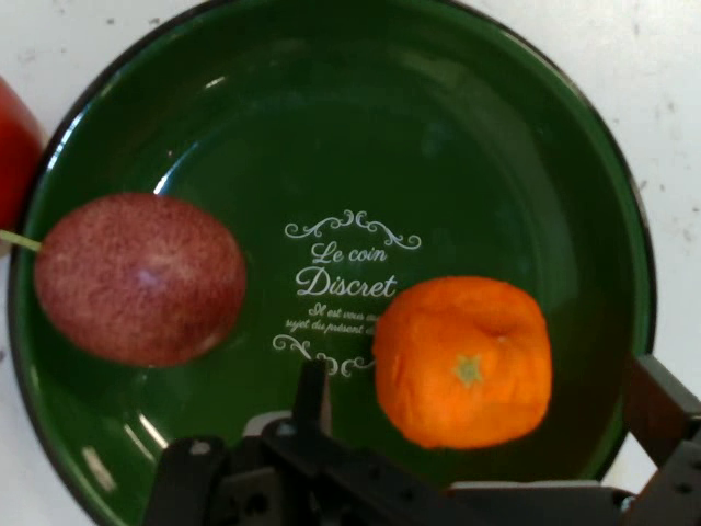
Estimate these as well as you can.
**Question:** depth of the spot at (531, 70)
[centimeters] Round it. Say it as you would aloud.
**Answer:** twenty-five centimetres

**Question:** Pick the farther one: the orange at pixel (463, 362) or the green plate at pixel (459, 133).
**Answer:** the green plate

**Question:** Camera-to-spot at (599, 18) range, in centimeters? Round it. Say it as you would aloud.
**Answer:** twenty-eight centimetres

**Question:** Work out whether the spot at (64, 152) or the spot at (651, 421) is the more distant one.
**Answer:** the spot at (64, 152)

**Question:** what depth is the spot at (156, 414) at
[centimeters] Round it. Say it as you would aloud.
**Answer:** twenty-five centimetres

